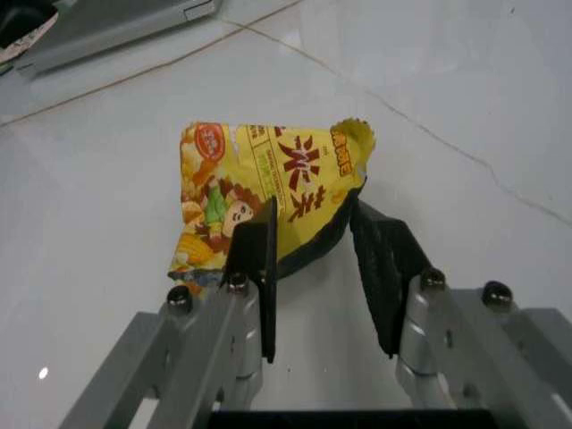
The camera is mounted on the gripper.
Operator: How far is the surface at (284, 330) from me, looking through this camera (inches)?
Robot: roughly 5.1 in
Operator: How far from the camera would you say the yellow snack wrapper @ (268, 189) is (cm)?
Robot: roughly 14.0 cm
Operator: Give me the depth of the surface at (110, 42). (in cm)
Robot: roughly 34.9 cm
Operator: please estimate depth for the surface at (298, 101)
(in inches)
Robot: roughly 8.1 in
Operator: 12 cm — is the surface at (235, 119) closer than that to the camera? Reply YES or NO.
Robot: NO
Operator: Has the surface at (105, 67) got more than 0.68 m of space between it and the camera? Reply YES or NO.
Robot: NO
